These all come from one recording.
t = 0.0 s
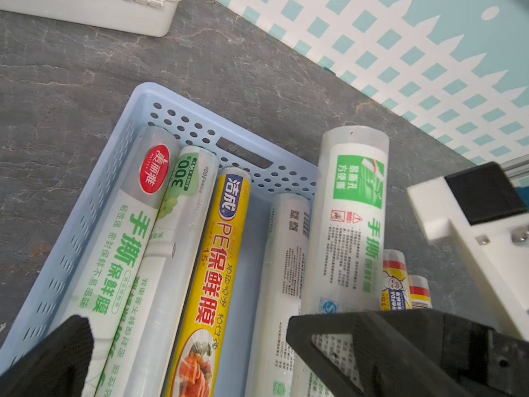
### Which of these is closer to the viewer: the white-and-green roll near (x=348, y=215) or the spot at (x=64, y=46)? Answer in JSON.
{"answer": "white-and-green roll near (x=348, y=215)"}

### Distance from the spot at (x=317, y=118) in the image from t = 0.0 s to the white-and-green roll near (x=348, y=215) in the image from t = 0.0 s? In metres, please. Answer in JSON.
{"answer_m": 0.334}

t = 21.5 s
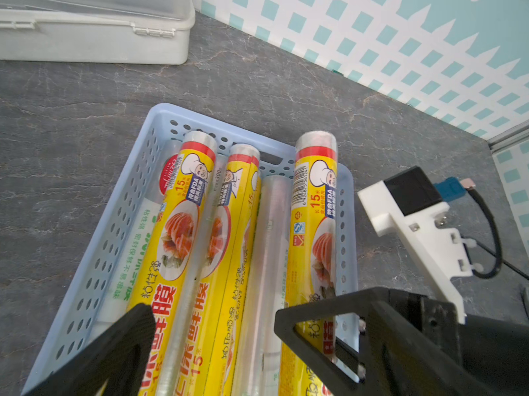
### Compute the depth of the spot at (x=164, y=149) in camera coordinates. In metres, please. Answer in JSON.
{"answer_m": 0.261}

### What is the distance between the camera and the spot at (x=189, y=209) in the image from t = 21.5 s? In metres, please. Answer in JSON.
{"answer_m": 0.211}

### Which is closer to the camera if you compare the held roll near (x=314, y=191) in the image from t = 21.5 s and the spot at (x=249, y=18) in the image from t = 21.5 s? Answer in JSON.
{"answer": "held roll near (x=314, y=191) in the image from t = 21.5 s"}

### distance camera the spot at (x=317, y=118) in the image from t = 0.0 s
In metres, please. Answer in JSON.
{"answer_m": 0.491}

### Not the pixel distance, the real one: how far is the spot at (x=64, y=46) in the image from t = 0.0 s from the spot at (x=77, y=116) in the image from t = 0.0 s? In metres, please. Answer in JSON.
{"answer_m": 0.094}

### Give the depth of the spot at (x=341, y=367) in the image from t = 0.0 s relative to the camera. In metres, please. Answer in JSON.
{"answer_m": 0.167}

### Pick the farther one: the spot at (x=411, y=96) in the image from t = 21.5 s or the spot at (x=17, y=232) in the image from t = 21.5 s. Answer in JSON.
{"answer": "spot at (x=411, y=96) in the image from t = 21.5 s"}

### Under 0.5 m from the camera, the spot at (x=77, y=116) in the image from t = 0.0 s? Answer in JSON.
{"answer": true}

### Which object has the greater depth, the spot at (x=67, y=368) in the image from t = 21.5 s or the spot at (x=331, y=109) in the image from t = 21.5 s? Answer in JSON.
{"answer": "spot at (x=331, y=109) in the image from t = 21.5 s"}

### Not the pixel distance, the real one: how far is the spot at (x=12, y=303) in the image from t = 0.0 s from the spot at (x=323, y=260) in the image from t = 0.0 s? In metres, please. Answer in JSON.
{"answer_m": 0.247}

